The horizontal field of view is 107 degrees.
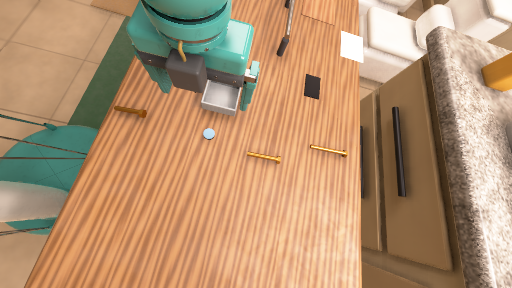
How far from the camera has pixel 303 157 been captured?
0.53 metres

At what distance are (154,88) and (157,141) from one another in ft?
0.48

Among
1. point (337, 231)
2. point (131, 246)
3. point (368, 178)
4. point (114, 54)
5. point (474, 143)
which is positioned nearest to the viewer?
point (131, 246)

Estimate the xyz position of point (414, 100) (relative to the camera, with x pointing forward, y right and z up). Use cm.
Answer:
(74.2, 61.2, 16.8)

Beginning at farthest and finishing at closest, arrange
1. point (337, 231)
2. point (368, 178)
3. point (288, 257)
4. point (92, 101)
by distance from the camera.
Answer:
point (92, 101)
point (368, 178)
point (337, 231)
point (288, 257)

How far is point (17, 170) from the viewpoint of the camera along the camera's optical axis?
87.9cm

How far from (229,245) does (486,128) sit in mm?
801

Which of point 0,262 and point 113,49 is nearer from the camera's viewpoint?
point 0,262

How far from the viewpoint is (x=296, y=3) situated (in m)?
0.70

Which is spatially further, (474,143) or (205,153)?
(474,143)

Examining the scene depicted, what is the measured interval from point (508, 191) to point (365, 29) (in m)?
1.50

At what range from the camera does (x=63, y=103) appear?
1187mm

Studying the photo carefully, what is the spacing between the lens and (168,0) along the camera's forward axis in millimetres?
118

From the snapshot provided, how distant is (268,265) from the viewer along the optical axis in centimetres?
43.3

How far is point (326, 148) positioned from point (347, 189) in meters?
0.13

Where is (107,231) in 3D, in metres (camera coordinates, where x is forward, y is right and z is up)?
(0.391, -0.303, -0.178)

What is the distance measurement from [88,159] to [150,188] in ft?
0.49

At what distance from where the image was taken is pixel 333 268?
0.46 m

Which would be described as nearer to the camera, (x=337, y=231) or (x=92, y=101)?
(x=337, y=231)

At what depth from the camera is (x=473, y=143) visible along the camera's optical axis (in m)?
0.54

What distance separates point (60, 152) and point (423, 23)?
8.060 feet

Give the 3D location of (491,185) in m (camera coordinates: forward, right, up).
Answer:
(0.506, 0.621, -0.109)

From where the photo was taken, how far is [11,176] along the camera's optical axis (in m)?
0.87
